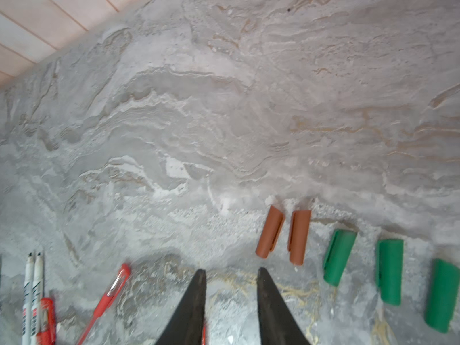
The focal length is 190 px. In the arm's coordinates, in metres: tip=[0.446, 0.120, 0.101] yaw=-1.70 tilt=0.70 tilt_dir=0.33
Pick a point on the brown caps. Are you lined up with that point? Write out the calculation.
Brown caps: at (299, 237)
Going straight down, the gripper lands at: (265, 246)
Gap right in the picture ≈ 0.028 m
Gap up in the picture ≈ 0.010 m
Picture right, in the arm's axes = (cos(yaw), sin(yaw)) = (cos(-1.70), sin(-1.70)) = (-0.129, -0.992)
Picture up, in the arm's axes = (-sin(yaw), cos(yaw)) = (0.992, -0.129)
Move = gap right × picture right + gap up × picture up = 0.028 × (-0.129, -0.992) + 0.010 × (0.992, -0.129) = (0.006, -0.029) m
Target = tip + move = (0.446, 0.120) + (0.006, -0.029) = (0.452, 0.091) m
Length of the move = √(0.006² + (-0.029)²) = 0.030 m
Lined up (within 0.02 m)? 0.030 ≥ 0.02, so no
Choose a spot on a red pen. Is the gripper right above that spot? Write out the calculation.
Red pen: at (105, 298)
Going straight down, the gripper lands at: (265, 246)
Gap right in the picture ≈ -0.185 m
Gap up in the picture ≈ -0.067 m
Picture right, in the arm's axes = (cos(yaw), sin(yaw)) = (cos(-1.70), sin(-1.70)) = (-0.129, -0.992)
Picture up, in the arm's axes = (-sin(yaw), cos(yaw)) = (0.992, -0.129)
Move = gap right × picture right + gap up × picture up = -0.185 × (-0.129, -0.992) + (-0.067) × (0.992, -0.129) = (-0.043, 0.192) m
Target = tip + move = (0.446, 0.120) + (-0.043, 0.192) = (0.403, 0.312) m
Length of the move = √((-0.043)² + 0.192²) = 0.197 m
Lined up (within 0.02 m)? 0.197 ≥ 0.02, so no
